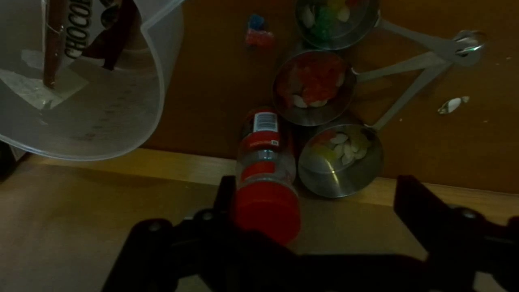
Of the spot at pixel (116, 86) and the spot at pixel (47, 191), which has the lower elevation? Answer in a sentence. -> The one that's lower is the spot at pixel (116, 86).
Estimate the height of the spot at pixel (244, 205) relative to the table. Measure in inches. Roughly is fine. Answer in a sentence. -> The spot at pixel (244, 205) is 5 inches above the table.
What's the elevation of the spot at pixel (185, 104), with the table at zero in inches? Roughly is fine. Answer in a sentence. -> Relative to the table, the height of the spot at pixel (185, 104) is 0 inches.
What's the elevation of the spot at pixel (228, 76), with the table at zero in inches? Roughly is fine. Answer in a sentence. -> Measured up from the table, the spot at pixel (228, 76) is at 0 inches.
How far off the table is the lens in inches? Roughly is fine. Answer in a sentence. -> The camera is 10 inches above the table.
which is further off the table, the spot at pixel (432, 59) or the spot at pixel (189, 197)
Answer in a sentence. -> Of the spot at pixel (432, 59) and the spot at pixel (189, 197), the spot at pixel (189, 197) is higher.
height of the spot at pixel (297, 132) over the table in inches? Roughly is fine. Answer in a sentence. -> Relative to the table, the height of the spot at pixel (297, 132) is 1 inch.
